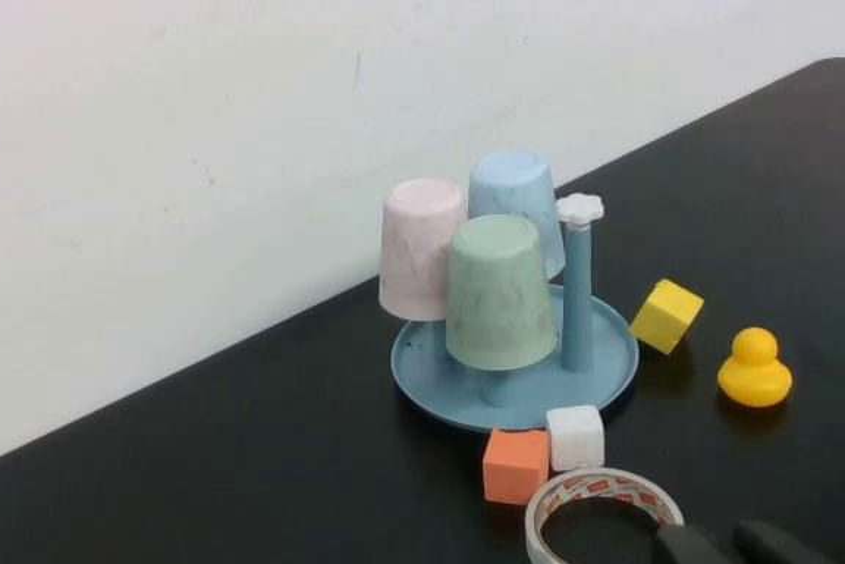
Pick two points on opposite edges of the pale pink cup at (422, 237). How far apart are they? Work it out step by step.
True span ≈ 10.7 cm
Edges: (417, 321), (427, 178)
Apparent span = sqrt((427 - 417)^2 + (321 - 178)^2) = 143 px
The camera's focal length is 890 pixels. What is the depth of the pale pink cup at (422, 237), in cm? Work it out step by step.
Distance = focal length * true span / apparent span = 890 * 10.7 / 143 = 66.6 cm
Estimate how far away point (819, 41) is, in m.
1.188
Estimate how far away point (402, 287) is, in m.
0.678
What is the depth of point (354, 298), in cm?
82.1
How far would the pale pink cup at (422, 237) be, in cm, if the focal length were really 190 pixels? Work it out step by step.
Distance = focal length * true span / apparent span = 190 * 10.7 / 143 = 14.2 cm
